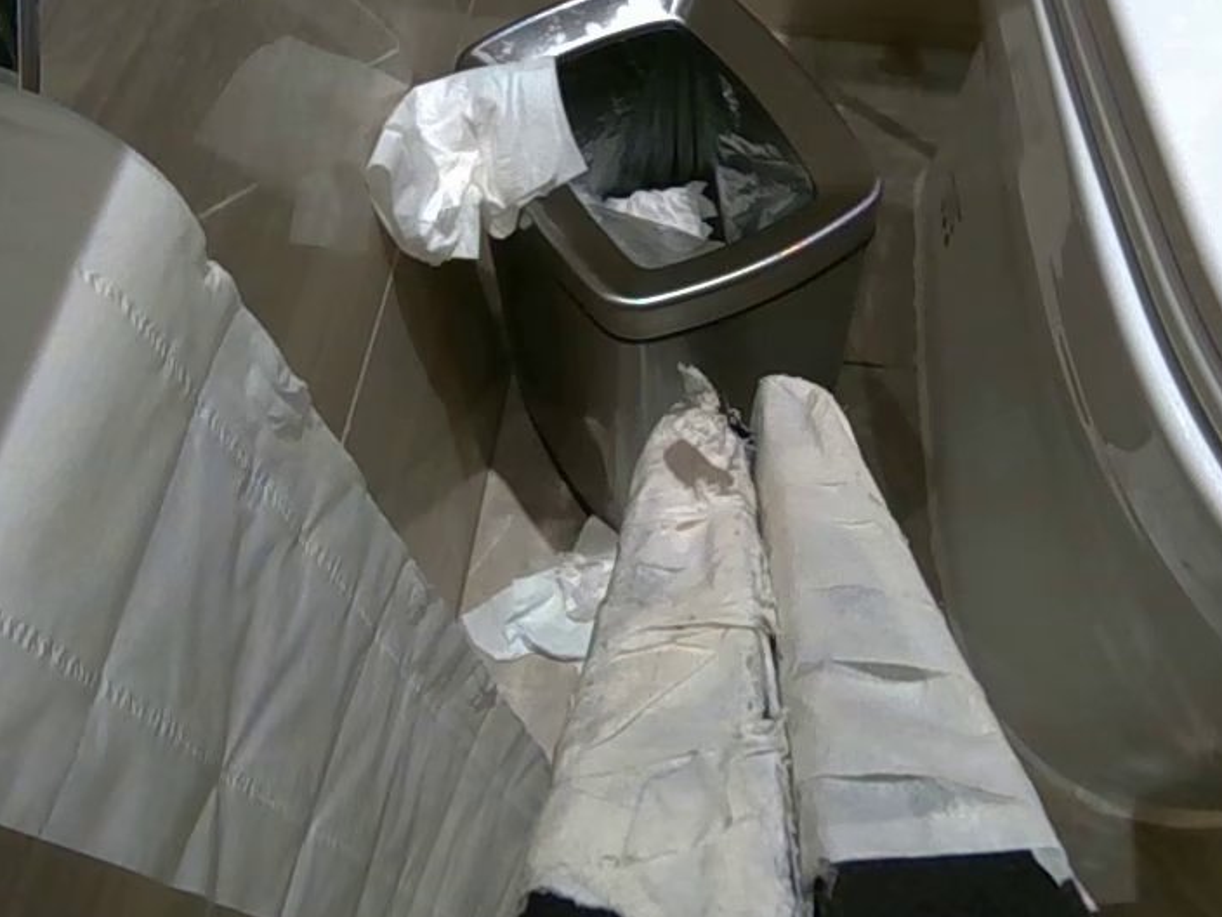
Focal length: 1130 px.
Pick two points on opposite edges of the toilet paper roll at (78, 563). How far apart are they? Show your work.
Actual size ≈ 9.9 cm
Edge pixels: (1, 822), (185, 207)
Apparent size = sqrt((185 - 1)^2 + (822 - 207)^2) = 642 px
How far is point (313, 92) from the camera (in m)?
0.455
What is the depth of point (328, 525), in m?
0.255
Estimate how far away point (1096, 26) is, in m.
0.418
